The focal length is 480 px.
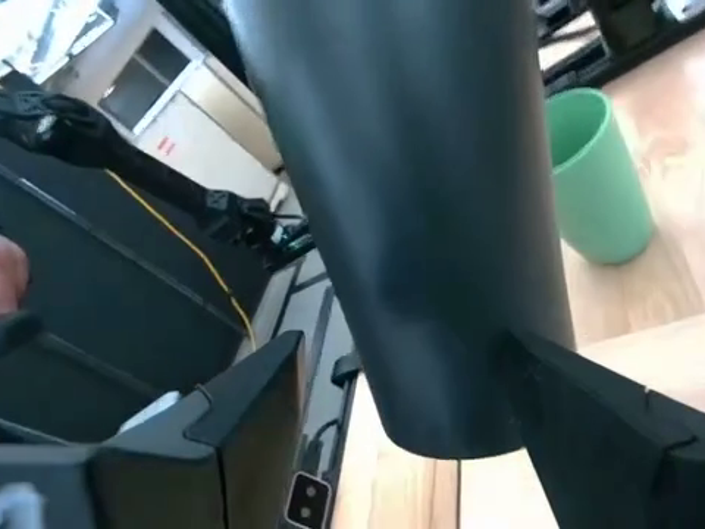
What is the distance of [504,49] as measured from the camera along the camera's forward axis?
0.330 feet

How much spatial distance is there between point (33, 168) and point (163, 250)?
67.3 cm

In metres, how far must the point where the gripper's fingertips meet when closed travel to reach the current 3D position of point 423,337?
0.009

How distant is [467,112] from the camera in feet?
0.326

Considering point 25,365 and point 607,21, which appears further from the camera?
point 25,365

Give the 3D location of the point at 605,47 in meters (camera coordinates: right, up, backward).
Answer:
(0.278, 0.237, -0.514)

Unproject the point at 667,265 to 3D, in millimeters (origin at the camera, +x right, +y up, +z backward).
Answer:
(230, -1, -342)

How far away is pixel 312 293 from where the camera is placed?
8.491ft

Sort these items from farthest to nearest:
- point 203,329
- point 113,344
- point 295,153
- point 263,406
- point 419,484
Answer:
point 203,329, point 113,344, point 419,484, point 295,153, point 263,406

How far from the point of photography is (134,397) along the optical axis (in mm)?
2149

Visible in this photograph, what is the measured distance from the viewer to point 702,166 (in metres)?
0.369

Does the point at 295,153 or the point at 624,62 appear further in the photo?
the point at 624,62

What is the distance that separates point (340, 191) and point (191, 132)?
353.7 centimetres

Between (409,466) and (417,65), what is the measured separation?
14.72 inches

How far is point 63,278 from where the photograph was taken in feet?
6.859

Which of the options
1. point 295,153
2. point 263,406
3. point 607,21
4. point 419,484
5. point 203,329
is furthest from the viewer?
point 203,329

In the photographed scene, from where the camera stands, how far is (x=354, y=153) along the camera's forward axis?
10.3 centimetres

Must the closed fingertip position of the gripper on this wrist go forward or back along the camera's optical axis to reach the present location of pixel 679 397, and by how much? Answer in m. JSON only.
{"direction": "forward", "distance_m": 0.137}

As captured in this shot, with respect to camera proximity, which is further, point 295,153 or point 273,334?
point 273,334

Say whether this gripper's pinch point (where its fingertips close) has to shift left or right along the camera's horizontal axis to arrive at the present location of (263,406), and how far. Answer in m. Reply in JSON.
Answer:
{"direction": "left", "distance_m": 0.026}

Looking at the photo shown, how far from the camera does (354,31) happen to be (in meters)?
0.093

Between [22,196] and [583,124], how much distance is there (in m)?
2.367

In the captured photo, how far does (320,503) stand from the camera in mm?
425

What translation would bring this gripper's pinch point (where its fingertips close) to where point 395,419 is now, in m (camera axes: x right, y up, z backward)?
(0.000, -0.024, -0.023)

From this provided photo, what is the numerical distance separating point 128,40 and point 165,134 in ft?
4.449

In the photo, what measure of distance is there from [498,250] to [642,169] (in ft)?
1.252

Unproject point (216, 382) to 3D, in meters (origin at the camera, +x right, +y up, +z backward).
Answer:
(-0.022, -0.019, -0.077)
